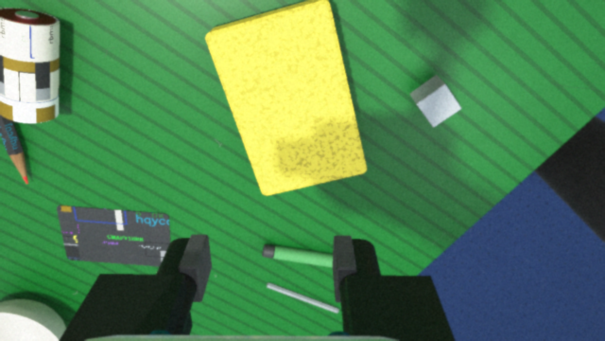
1. Am I right that the bowl located at column 26, row 329 is closer to the camera than the sponge located at column 289, row 95, or not?
Nope.
2. Estimate the distance between the camera and the battery located at column 28, row 65. Round it.
25 centimeters.
3. Is the card located at column 114, row 235 or the cube located at column 435, row 100 the nearer one?
The cube.
